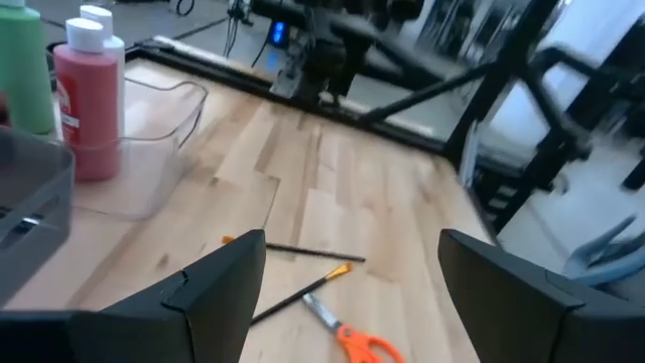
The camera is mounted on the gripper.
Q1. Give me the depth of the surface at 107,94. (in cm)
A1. approximately 32.1 centimetres

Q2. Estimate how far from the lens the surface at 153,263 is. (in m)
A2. approximately 0.306 metres

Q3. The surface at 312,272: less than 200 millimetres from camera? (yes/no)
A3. no

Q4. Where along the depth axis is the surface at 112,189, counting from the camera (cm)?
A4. approximately 36.2 centimetres

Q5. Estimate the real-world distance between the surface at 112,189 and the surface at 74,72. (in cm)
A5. approximately 12.8 centimetres

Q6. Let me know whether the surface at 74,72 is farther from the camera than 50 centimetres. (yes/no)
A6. no

